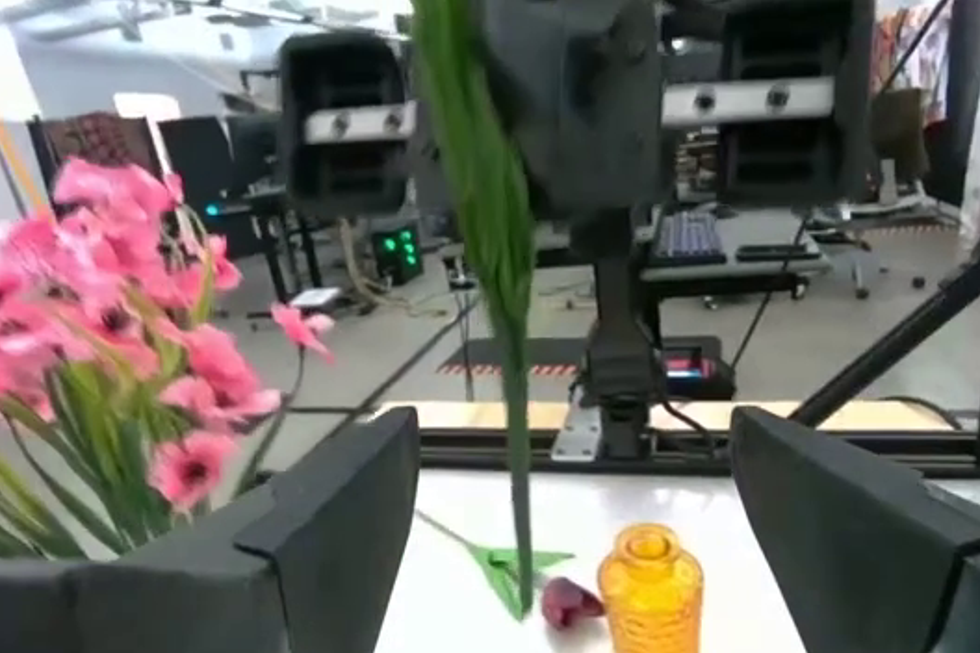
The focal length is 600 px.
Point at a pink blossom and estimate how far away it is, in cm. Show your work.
Location: (192, 459)
Edges: (161, 493), (219, 435)
Apparent size = √((219 − 161)² + (493 − 435)²) = 82 px
True size ≈ 3.0 cm
Distance = focal length × true size / apparent size = 600 × 3.0 / 82 = 22.0 cm
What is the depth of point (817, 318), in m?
3.529
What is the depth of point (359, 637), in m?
0.080
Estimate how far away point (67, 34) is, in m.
4.209
